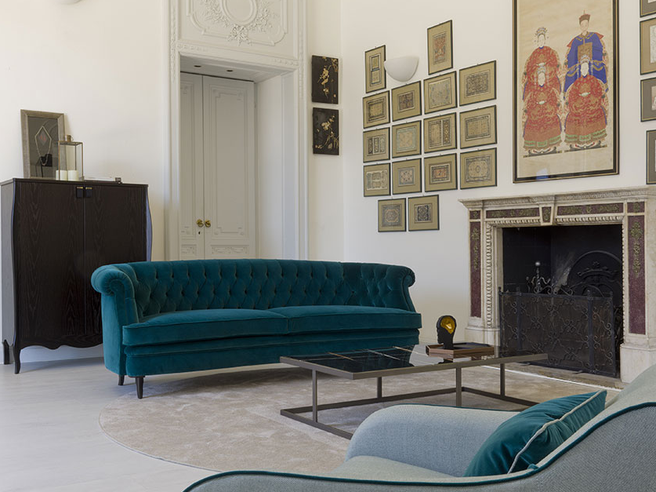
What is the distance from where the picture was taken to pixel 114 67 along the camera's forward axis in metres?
6.18

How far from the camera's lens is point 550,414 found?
4.37 ft

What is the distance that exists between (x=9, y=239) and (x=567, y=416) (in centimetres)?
490

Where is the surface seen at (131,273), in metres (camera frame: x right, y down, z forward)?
(-1.26, 0.18, 4.67)

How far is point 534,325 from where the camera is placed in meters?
5.44

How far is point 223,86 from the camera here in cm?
752

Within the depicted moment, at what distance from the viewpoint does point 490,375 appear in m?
5.14

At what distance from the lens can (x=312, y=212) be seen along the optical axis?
738 cm

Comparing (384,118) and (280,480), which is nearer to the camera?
(280,480)

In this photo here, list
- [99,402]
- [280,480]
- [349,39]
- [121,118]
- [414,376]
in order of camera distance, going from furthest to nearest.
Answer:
[349,39], [121,118], [414,376], [99,402], [280,480]

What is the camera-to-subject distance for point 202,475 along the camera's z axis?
2.82 meters

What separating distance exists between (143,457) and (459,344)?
70.7 inches

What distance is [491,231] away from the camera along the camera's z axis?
19.1 ft

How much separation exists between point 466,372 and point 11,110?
4026 millimetres

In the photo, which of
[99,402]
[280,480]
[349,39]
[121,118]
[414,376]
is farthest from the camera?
[349,39]

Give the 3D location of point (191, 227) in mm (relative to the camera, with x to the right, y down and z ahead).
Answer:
(-1360, -180, 7264)

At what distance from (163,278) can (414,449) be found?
141 inches

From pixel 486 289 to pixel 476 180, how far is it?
91cm

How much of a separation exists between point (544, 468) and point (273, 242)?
6.49m

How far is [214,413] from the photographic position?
391 cm

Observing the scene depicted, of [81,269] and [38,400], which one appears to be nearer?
[38,400]

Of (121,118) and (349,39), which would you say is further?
(349,39)

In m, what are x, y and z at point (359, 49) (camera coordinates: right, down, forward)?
(0.31, -1.96, 7.32)
